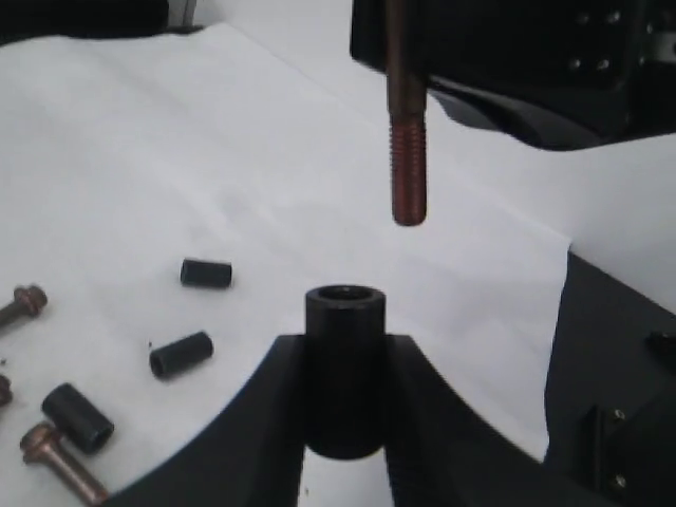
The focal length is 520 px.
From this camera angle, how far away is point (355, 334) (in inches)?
4.14

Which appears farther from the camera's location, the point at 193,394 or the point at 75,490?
the point at 193,394

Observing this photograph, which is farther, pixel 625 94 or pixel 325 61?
pixel 325 61

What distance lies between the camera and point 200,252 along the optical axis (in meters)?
0.40

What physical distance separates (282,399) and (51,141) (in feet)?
1.39

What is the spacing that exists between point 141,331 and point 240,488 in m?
0.28

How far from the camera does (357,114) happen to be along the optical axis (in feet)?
2.42

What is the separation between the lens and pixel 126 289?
34.5 centimetres

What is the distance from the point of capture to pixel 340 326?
0.10 metres

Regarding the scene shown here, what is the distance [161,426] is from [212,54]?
1.801ft

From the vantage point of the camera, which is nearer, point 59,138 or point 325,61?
point 59,138

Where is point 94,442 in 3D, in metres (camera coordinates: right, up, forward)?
(-0.117, -0.101, 0.252)

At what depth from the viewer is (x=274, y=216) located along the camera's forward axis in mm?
470

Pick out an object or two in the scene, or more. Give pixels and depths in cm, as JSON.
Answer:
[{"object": "copper bolt", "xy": [407, 117], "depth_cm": 12.3}, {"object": "black sleeve", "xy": [345, 329], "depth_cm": 10.5}]

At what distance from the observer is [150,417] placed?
0.28 meters

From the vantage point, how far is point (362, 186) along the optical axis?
22.79 inches

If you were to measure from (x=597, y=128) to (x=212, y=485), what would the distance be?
5.24 inches

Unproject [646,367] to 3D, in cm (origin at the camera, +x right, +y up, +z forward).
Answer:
(30.5, -13.5, 52.1)
